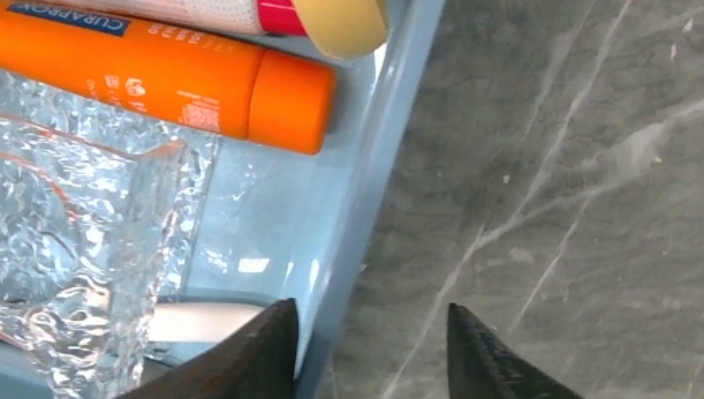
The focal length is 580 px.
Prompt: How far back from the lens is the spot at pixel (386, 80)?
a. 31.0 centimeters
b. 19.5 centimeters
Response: b

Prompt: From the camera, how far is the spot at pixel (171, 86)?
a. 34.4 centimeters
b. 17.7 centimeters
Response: b

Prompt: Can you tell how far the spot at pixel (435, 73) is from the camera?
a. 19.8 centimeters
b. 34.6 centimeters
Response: a

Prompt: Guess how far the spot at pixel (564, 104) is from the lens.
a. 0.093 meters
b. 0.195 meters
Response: b

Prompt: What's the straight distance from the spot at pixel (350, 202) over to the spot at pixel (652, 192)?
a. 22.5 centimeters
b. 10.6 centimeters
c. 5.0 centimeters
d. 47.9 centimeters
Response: b

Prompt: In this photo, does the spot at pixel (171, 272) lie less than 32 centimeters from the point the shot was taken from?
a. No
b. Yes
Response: b

